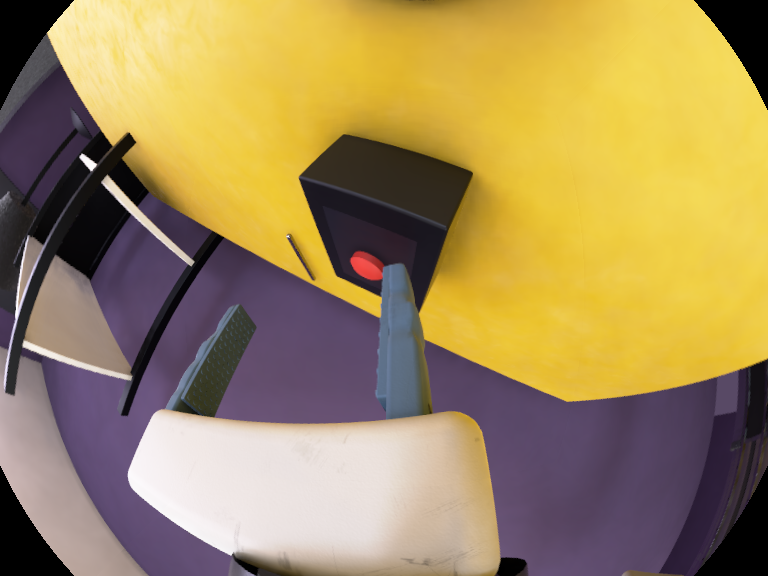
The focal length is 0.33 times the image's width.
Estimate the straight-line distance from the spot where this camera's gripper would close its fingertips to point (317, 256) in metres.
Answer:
0.264

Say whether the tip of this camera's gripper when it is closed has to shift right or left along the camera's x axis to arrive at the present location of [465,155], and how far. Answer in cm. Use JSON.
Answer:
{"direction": "right", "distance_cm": 4.4}

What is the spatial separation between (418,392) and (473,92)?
12.7cm

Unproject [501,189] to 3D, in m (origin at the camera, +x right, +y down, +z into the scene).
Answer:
(0.069, -0.058, 0.132)

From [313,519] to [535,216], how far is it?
17.2cm

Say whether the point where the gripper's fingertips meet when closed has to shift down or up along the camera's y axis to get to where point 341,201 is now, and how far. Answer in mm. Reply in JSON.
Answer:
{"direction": "up", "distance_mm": 45}

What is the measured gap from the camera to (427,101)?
0.105 m

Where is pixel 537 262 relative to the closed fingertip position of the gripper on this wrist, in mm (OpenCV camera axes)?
(112, -17, 28)

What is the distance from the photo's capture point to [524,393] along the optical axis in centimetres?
70.2

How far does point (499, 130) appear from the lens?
0.101 metres

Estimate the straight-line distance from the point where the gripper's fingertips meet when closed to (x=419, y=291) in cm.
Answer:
5.6

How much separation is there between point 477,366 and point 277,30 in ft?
2.800

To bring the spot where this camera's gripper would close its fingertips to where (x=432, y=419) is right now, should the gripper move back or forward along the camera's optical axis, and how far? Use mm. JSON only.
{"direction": "back", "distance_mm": 87}

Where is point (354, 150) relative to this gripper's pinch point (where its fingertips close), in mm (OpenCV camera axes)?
(-20, -81, 2)

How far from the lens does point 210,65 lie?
0.380 ft

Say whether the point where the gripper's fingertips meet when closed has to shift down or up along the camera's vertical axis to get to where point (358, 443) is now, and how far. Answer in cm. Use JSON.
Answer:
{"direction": "down", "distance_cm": 3.6}

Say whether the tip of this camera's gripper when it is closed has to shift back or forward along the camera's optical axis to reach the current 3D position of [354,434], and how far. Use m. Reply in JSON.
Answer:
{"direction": "back", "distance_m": 0.086}

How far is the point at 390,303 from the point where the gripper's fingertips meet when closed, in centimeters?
3.5

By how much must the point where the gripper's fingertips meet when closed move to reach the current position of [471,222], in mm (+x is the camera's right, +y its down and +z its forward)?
(60, -44, 32)

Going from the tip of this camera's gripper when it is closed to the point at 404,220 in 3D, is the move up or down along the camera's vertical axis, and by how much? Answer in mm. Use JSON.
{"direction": "up", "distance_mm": 31}
